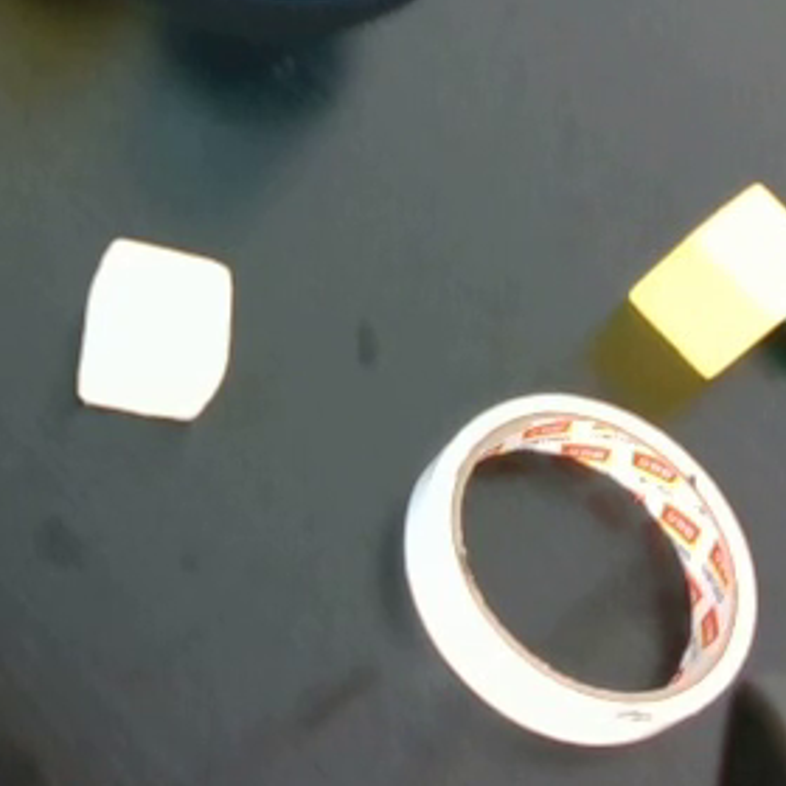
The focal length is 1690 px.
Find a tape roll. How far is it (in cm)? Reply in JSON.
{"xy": [588, 433], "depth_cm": 47.9}
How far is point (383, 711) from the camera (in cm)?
44.0
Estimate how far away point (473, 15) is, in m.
0.58
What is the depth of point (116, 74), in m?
0.52
